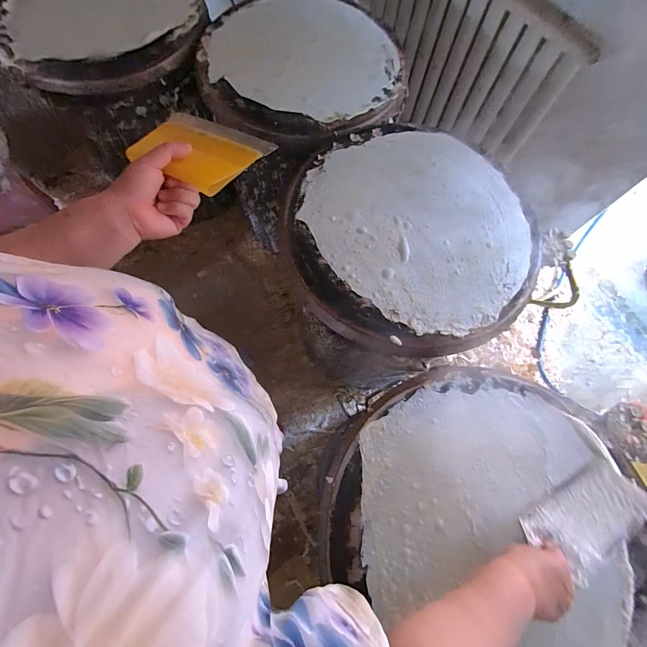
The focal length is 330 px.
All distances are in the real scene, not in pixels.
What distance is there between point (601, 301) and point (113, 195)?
5.726ft

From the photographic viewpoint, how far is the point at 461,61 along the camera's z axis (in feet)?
3.753

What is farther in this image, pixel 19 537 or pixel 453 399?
pixel 453 399

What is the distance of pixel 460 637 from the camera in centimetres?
31.5

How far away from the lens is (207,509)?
20.6cm

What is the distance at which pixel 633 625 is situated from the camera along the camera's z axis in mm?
513

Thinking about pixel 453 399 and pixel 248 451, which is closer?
pixel 248 451

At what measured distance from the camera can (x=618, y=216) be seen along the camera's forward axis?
1478mm

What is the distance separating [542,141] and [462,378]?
0.928m

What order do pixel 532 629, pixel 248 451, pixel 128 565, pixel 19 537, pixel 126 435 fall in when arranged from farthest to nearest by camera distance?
pixel 532 629
pixel 248 451
pixel 126 435
pixel 128 565
pixel 19 537

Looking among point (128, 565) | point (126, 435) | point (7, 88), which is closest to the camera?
point (128, 565)

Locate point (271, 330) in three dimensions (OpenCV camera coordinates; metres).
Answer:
(-0.225, 0.031, 1.417)

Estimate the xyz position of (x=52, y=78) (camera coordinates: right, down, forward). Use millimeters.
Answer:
(-725, -655, 879)

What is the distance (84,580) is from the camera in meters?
0.137

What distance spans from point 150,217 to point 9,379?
0.844 feet

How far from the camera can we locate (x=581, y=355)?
4.418 feet

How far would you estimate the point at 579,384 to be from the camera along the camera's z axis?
4.272ft

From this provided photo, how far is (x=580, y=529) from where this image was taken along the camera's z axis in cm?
52.3

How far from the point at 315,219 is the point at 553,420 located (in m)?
0.615

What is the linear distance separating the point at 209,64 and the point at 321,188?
0.501m

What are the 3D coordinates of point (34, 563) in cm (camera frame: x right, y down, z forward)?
(-11.3, 9.3, 12.8)

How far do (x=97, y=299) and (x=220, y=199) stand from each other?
1237 mm

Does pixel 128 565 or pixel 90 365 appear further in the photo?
pixel 90 365
